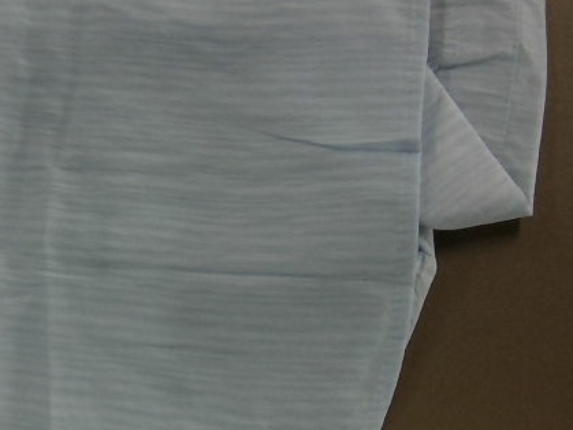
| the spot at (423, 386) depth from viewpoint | 10.0 inches |
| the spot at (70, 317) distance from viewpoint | 10.4 inches |
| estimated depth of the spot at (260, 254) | 10.4 inches |
